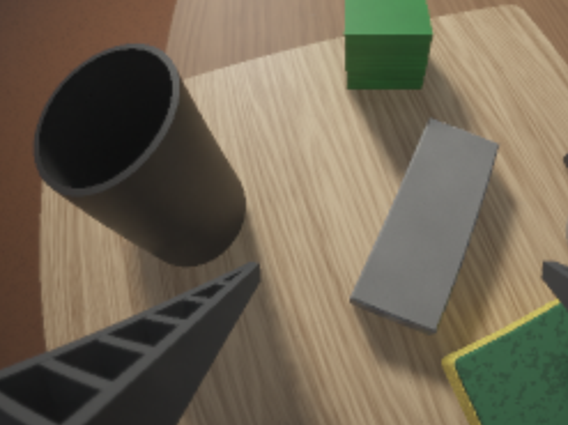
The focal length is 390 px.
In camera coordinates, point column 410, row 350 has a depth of eighteen centimetres.
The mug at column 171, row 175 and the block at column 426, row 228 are twelve centimetres apart.
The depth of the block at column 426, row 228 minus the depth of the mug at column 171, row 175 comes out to four centimetres.
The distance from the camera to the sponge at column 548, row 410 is thirteen centimetres.
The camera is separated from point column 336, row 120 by twenty-four centimetres.
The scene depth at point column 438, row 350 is eighteen centimetres.
